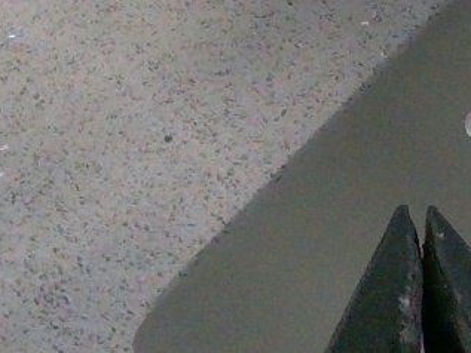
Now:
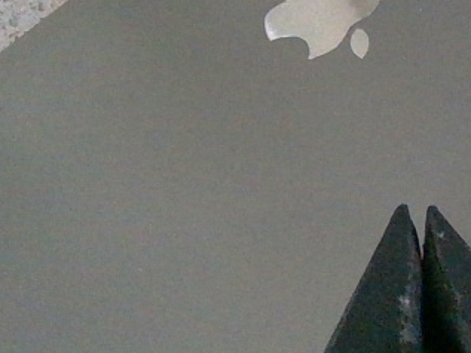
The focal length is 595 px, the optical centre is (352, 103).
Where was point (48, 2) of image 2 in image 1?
[291, 141]
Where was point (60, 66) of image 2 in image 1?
[312, 199]
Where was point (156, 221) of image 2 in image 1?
hidden
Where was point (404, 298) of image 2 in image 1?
on the gripper
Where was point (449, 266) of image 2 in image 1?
on the gripper
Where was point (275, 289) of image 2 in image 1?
out of view
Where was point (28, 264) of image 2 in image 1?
out of view
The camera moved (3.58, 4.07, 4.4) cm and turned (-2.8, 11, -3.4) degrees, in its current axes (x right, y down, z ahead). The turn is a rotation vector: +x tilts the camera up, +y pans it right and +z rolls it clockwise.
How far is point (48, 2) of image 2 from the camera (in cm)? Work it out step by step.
Match in image 1: (291, 141)
Lens distortion: small
Corrected for the turn = (291, 141) rotated by (2.8, -11, 3.4) degrees = (171, 105)
Parallax in x = 171 - 48 = 123 px
Pixels from centre = 171 - 352 = -181 px
Depth = (focal length × move right - pixels from centre × move ahead) / parallax = (595 × 3.58 - (-181) × 4.4) / 123 = (2130.1 - (-796.4)) / 123 = 2926.5 / 123 = 23.8 cm
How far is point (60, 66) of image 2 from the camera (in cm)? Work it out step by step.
Match in image 1: (312, 199)
Lens distortion: small
Corrected for the turn = (312, 199) rotated by (2.8, -11, 3.4) degrees = (190, 166)
Parallax in x = 190 - 60 = 130 px
Pixels from centre = 190 - 352 = -162 px
Depth = (focal length × move right - pixels from centre × move ahead) / parallax = (595 × 3.58 - (-162) × 4.4) / 130 = (2130.1 - (-712.8)) / 130 = 2842.9 / 130 = 21.9 cm
